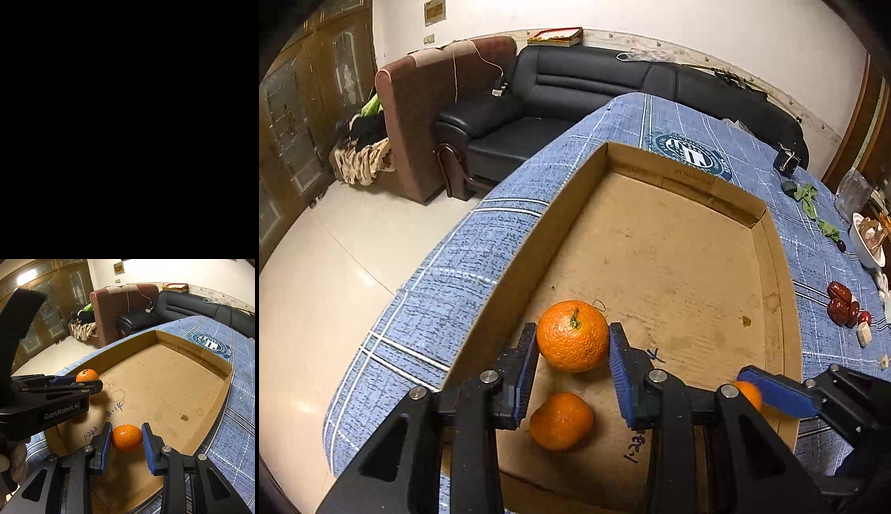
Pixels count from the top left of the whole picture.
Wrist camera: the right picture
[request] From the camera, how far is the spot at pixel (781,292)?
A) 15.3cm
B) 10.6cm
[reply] A
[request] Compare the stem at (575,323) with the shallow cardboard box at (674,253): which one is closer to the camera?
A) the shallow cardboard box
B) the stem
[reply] B
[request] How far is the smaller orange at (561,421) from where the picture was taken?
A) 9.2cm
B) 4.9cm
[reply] A
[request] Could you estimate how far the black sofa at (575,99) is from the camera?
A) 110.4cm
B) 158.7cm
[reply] A
